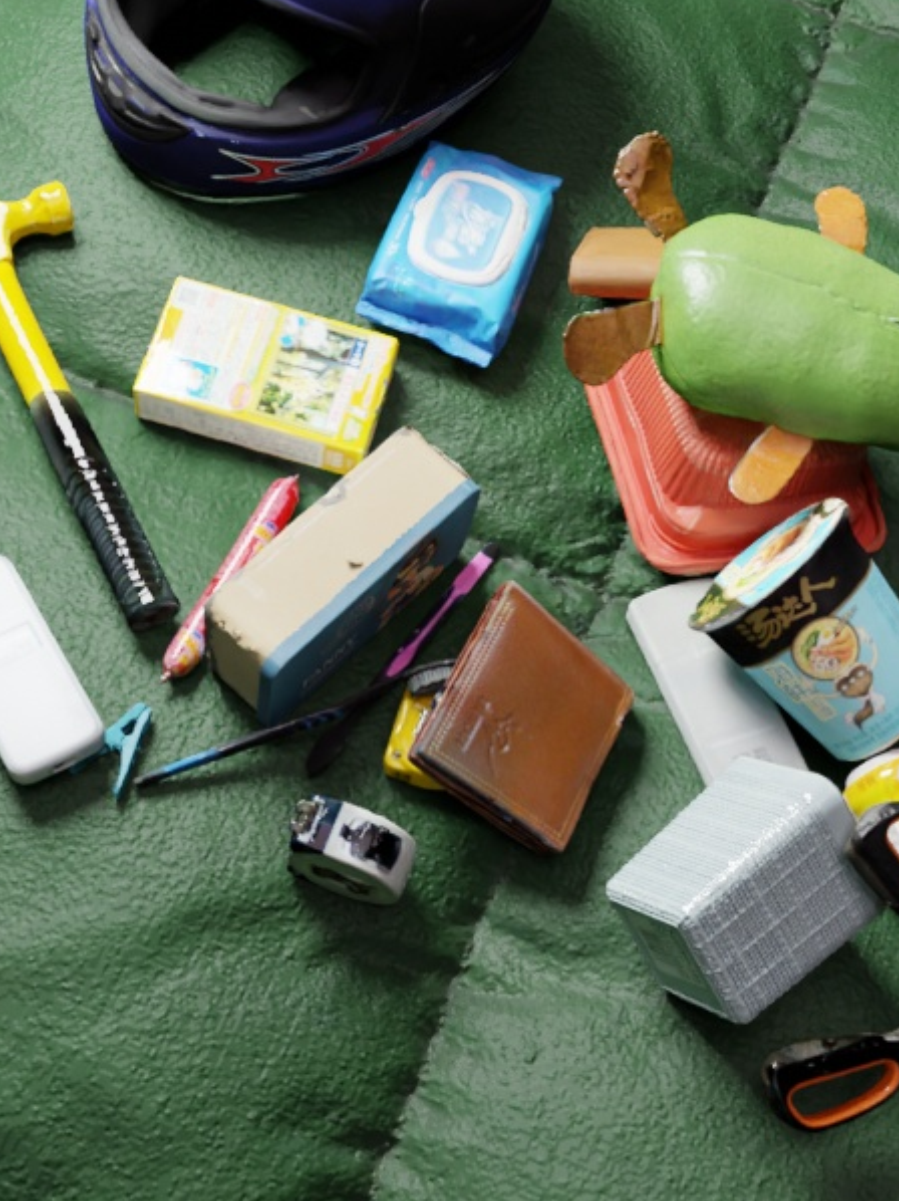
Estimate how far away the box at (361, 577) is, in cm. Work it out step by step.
Edges: (225, 684), (457, 463)
Real size ≈ 17.8 cm
Size in the image = sqrt((457 - 225)^2 + (684 - 463)^2) = 320 px
Focal length ≈ 1840 px
Distance from the camera = focal length * real size / size in the image = 1840 * 17.8 / 320 = 102.3 cm
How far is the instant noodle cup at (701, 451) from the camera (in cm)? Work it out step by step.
Edges: (608, 464), (869, 464)
Real size ≈ 15.8 cm
Size in the image = 869 - 608 = 261 px
Distance from the camera = focal length * real size / size in the image = 1840 * 15.8 / 261 = 111.4 cm
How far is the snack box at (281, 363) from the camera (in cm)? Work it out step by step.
Edges: (150, 341), (382, 408)
Real size ≈ 14.4 cm
Size in the image = sqrt((382 - 150)^2 + (408 - 341)^2) = 241 px
Distance from the camera = focal length * real size / size in the image = 1840 * 14.4 / 241 = 109.9 cm
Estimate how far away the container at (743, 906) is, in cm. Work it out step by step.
Edges: (651, 975), (849, 809)
Real size ≈ 13.6 cm
Size in the image = sqrt((849 - 651)^2 + (975 - 809)^2) = 258 px
Distance from the camera = focal length * real size / size in the image = 1840 * 13.6 / 258 = 97.0 cm
